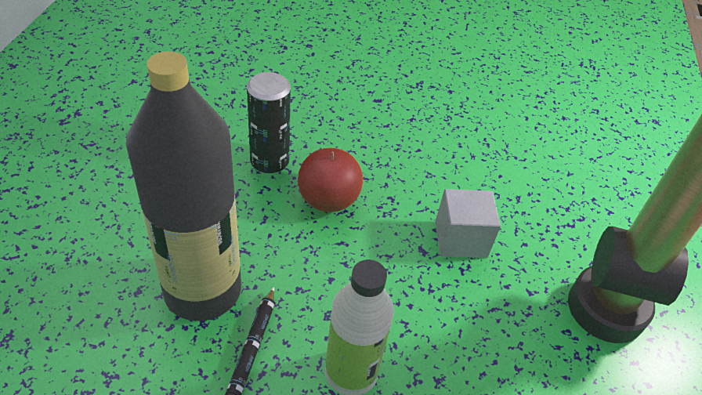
need distance the can at (269,121) to the block at (467,223)
Tell me briefly.
It comes to 0.269 meters.
need distance point (359,320) to the bottle at (186,192)
Tell me briefly.
It comes to 0.185 meters.
need distance point (361,208) to point (363,103)
Tell me briefly.
It comes to 0.212 meters.
need distance point (9,164) to point (19,54)
Tell me briefly.
It comes to 0.242 meters.
need distance point (331,190) to point (285,355)
Tell me briefly.
It comes to 0.203 meters.
what depth is the block at (467,223) at
Tell me briefly.
About 0.734 meters from the camera.
Is the bottle at (186,192) or point (331,190) the nearer one? Tell me briefly.
Closer: the bottle at (186,192)
Which of point (363,103) and the can at (269,121) is the camera farther from? Tell me briefly.
The farther one is point (363,103).
